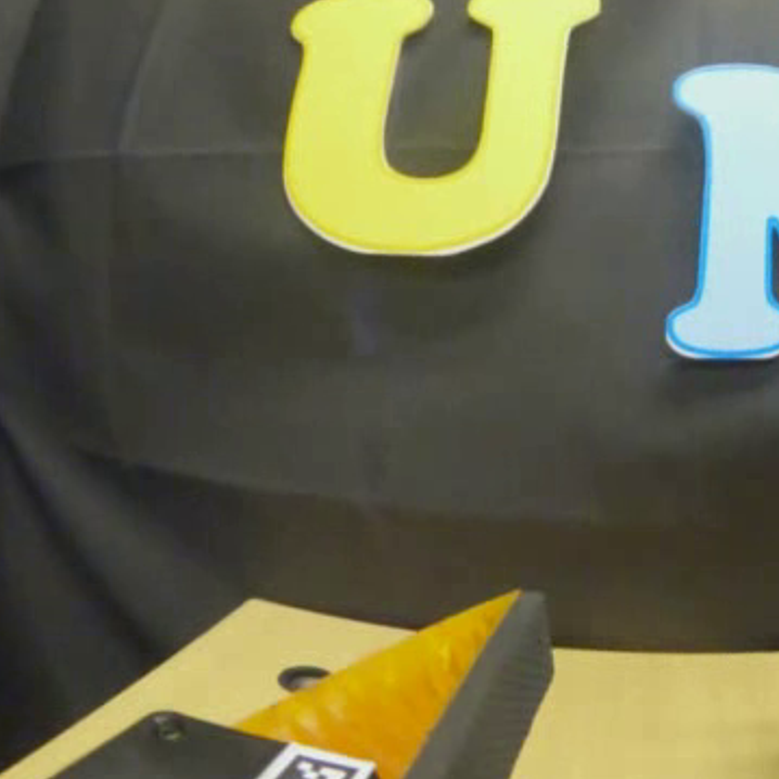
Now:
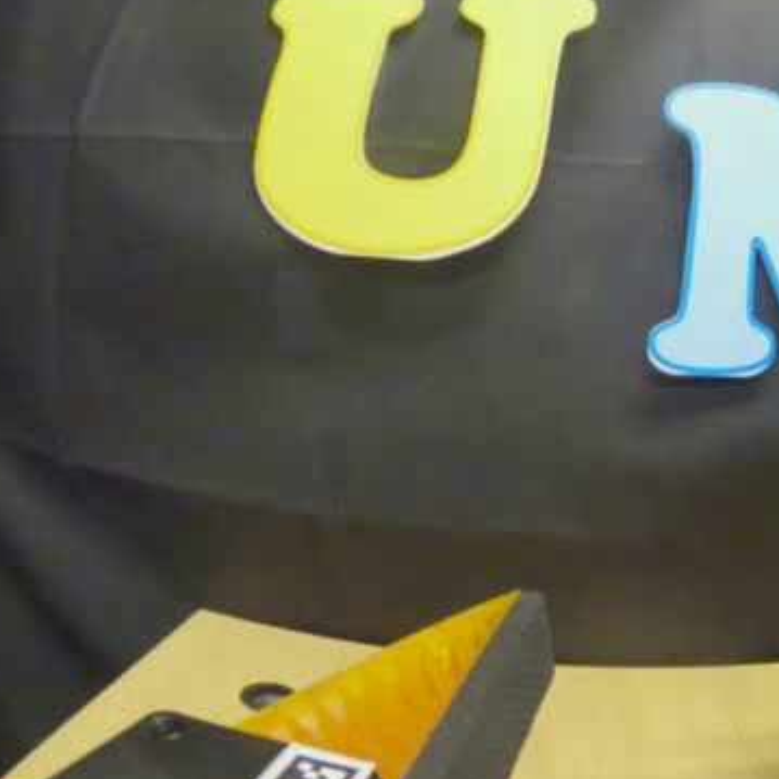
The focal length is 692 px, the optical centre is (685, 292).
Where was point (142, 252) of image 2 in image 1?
[183, 262]
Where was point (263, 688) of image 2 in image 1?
[303, 672]
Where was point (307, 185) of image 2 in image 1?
[331, 189]
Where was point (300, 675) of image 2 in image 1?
[339, 660]
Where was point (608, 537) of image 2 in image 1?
[638, 522]
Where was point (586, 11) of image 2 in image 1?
[591, 4]
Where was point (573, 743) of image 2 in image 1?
[592, 730]
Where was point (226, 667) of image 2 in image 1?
[271, 654]
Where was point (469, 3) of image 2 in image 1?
[477, 4]
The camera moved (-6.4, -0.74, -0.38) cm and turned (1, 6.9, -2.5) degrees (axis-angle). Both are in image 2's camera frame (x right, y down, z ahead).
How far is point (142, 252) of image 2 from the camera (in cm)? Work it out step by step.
Match in image 1: (183, 262)
Lens distortion: too large to triangulate
Depth ≈ 58.2 cm
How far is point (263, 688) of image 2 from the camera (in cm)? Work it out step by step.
Match in image 1: (303, 672)
Lens distortion: too large to triangulate
Depth ≈ 47.4 cm
